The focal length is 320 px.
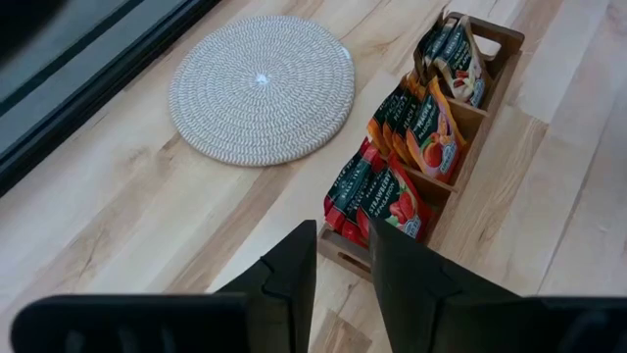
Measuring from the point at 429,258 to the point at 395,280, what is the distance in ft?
0.034

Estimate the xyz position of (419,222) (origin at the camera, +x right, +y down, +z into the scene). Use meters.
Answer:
(0.078, 0.032, 0.238)

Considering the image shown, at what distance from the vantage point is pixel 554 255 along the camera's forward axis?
25.7 centimetres

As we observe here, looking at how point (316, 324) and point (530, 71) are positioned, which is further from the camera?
point (530, 71)

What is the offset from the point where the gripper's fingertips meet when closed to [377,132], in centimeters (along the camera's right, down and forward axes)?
(3.6, -5.4, 12.5)

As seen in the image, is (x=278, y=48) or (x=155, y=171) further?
(x=278, y=48)

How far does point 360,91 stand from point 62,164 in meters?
0.311

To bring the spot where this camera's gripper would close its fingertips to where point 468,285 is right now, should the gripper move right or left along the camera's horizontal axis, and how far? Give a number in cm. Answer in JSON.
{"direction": "right", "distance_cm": 2.0}

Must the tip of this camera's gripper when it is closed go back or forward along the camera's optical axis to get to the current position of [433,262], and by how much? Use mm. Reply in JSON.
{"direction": "back", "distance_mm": 37}

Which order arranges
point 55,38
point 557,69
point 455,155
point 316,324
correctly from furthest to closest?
point 55,38, point 557,69, point 455,155, point 316,324

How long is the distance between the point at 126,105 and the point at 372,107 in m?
0.264

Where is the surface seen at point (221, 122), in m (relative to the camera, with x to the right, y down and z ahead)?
(-0.094, -0.058, 0.318)

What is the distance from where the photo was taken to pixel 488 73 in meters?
0.302

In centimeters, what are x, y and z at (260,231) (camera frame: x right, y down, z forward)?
(-4.8, 4.6, 27.8)

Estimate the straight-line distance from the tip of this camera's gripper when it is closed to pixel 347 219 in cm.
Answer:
10.2

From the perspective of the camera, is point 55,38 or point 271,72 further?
point 55,38

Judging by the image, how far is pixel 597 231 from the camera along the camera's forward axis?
26.3 cm

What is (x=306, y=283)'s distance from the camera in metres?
0.076

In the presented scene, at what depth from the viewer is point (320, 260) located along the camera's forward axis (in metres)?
0.266

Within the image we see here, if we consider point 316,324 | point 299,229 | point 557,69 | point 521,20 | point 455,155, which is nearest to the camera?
point 299,229

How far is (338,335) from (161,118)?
0.273 meters

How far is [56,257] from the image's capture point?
277 millimetres

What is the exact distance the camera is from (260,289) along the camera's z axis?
61 millimetres

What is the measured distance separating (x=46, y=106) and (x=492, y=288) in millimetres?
426

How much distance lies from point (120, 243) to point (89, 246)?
27 millimetres

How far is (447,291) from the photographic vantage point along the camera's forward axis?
60mm

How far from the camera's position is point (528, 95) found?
1.057 ft
